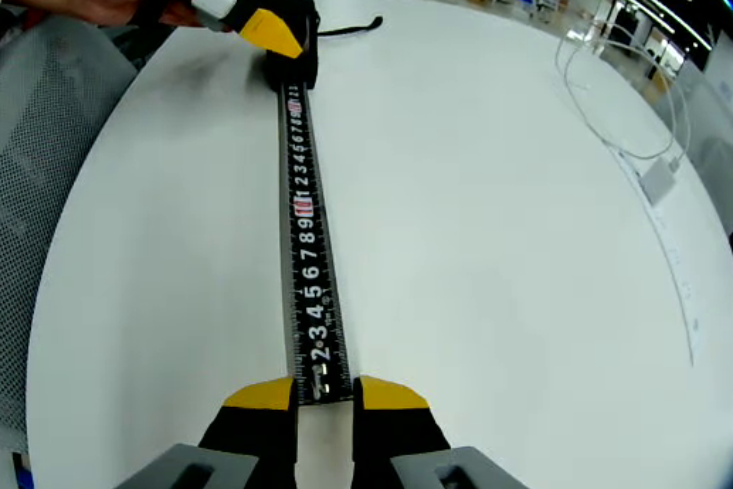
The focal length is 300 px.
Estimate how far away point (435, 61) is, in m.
0.284
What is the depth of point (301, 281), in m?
0.137
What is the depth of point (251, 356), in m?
0.131
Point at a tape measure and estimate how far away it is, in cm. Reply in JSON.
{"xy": [309, 275], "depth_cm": 14.0}
